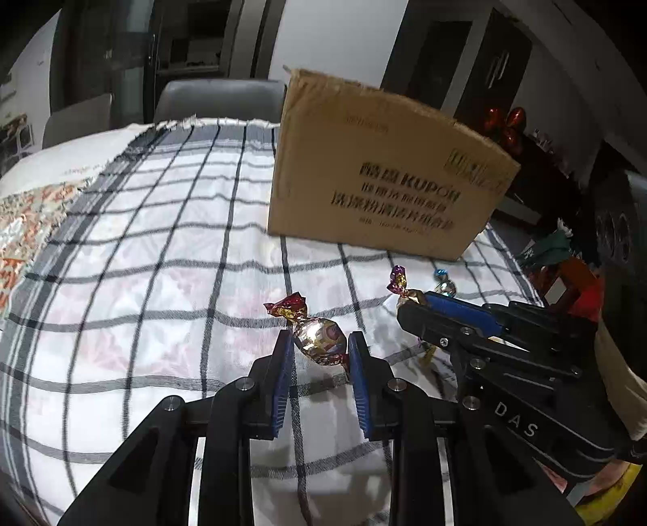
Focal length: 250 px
- the spot at 305,444 to the red-and-gold candy seen at 320,340 dist: 73 millimeters
- direct distance the cardboard box seen at 384,195–the checked cloth seen at 161,258: 207 millimeters
- 3D dist the spot at 327,302 to the spot at 360,75: 1334 millimeters
- the red-and-gold candy seen at 320,340 z-depth: 115 millimeters
- camera range to the cardboard box seen at 384,195: 204 millimeters
- distance from camera to the spot at 327,302: 201 millimeters
